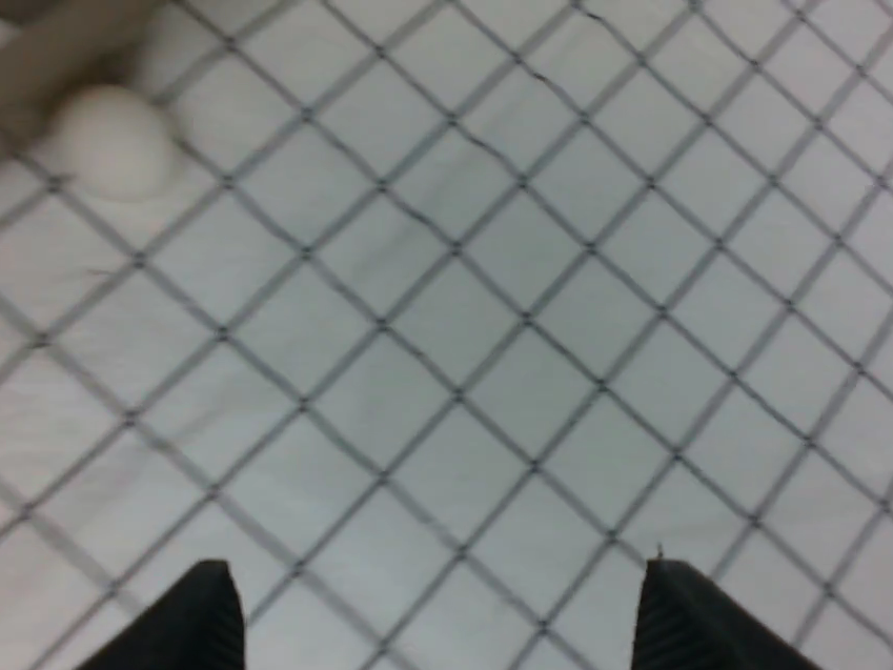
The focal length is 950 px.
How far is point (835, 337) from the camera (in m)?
0.424
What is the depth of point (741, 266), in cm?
42.2
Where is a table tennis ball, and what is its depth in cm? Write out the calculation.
Pixel: (112, 133)
Edges: (96, 87), (136, 200)
Span in pixels = sqrt((136 - 96)**2 + (200 - 87)**2) = 120 px
True span ~ 4.2 cm
Distance = focal length * true span / span in pixels = 950 * 4.2 / 120 = 33.2 cm
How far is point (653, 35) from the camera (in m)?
0.447
